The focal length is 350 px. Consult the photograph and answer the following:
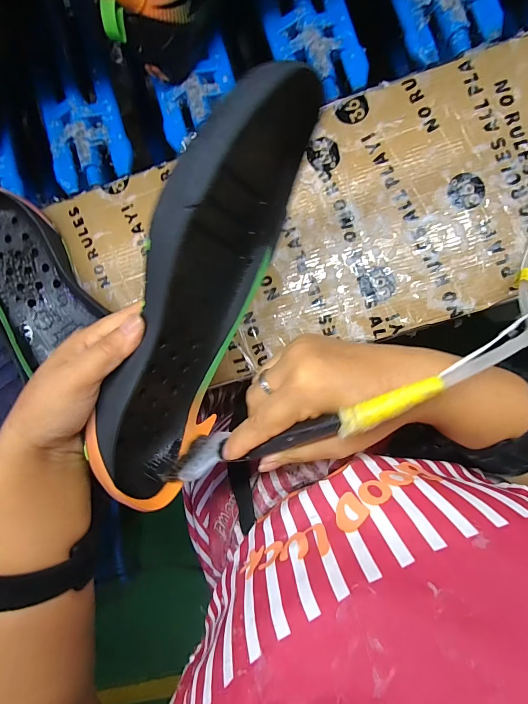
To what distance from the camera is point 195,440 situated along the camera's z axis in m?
0.274

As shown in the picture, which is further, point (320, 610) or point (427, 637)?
point (320, 610)

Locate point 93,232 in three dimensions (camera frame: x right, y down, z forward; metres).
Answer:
(-0.179, -0.126, 0.364)

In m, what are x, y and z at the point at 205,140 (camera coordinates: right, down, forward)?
(-0.029, -0.105, 0.171)

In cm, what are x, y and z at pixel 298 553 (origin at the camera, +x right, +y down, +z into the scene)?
(1.9, 11.1, 19.0)

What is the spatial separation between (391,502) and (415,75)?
0.381 meters

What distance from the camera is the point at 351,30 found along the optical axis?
38.0 cm

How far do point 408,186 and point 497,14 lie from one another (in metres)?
0.221

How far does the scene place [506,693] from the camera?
11.7 centimetres

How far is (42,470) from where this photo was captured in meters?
0.219

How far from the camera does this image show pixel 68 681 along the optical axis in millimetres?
219

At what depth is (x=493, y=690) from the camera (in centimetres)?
11.9

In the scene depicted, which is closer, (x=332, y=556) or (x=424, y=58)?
(x=332, y=556)

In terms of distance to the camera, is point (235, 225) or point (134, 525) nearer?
point (235, 225)

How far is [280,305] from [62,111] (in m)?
0.364

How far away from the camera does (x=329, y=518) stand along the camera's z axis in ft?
0.651

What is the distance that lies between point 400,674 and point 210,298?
22.9cm

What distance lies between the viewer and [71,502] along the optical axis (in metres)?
0.231

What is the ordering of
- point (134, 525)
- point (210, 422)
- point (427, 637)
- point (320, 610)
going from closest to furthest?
point (427, 637) < point (320, 610) < point (210, 422) < point (134, 525)

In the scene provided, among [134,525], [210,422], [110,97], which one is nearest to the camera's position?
[210,422]

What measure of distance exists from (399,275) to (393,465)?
0.610 ft

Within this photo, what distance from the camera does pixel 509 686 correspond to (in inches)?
4.65

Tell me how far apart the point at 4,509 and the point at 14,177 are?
1.334ft
